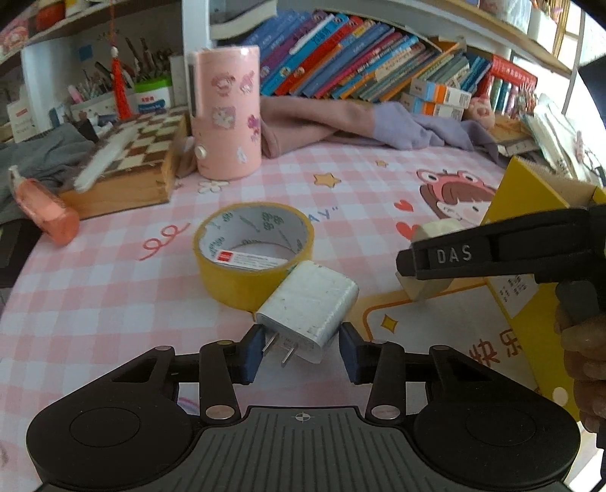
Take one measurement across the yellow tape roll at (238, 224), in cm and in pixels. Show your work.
True size ≈ 9.2 cm
Opposite edges: (206, 288), (291, 207)
Apparent size = √((291 - 206)² + (288 - 207)²) = 117 px
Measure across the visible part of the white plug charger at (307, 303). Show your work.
True size ≈ 4.9 cm
Opposite edges: (282, 347), (328, 268)
Apparent size = √((328 - 282)² + (347 - 268)²) = 91 px
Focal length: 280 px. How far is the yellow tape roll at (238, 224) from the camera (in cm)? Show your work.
Distance from the camera = focal length · true size / apparent size = 280 · 9.2 / 117 = 22.0 cm
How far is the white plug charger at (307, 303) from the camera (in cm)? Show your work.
Distance from the camera = focal length · true size / apparent size = 280 · 4.9 / 91 = 15.1 cm
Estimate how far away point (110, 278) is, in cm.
21.2
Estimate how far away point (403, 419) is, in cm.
5.7
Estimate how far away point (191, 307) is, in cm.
20.2
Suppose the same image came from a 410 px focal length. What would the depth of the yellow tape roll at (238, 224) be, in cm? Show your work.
Distance from the camera = focal length · true size / apparent size = 410 · 9.2 / 117 = 32.2 cm
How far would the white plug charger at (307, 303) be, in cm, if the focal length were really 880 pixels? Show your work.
Distance from the camera = focal length · true size / apparent size = 880 · 4.9 / 91 = 47.4 cm
